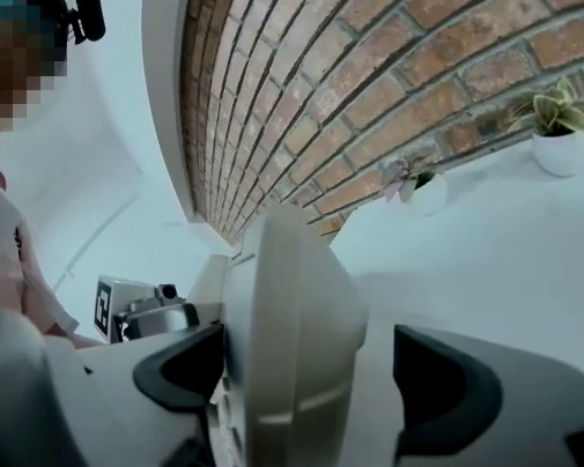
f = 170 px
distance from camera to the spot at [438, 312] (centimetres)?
9.6 cm
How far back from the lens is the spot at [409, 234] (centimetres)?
19.0 cm
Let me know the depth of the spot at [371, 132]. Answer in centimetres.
26.1 cm
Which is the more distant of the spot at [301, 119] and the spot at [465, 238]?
the spot at [301, 119]
